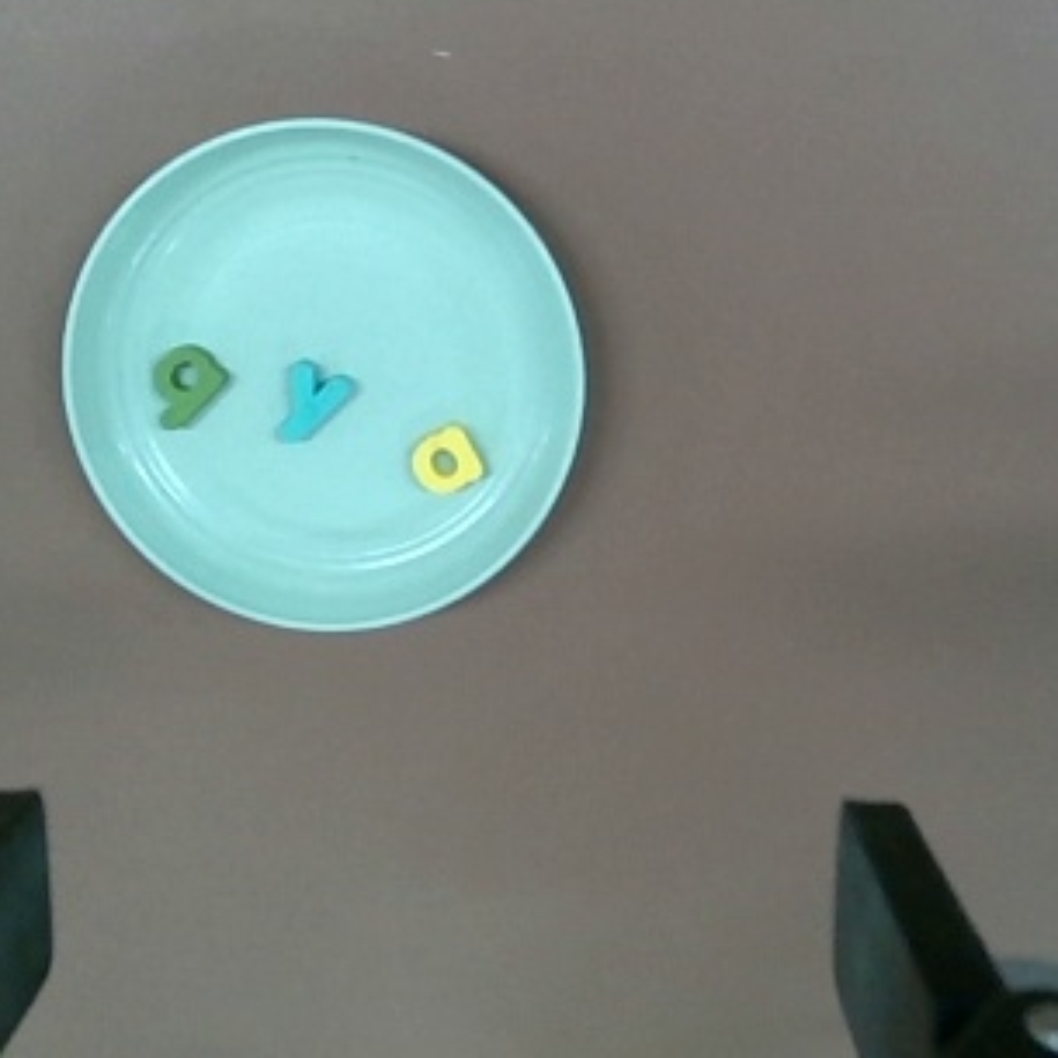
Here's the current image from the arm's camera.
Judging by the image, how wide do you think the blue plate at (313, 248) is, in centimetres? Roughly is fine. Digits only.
20
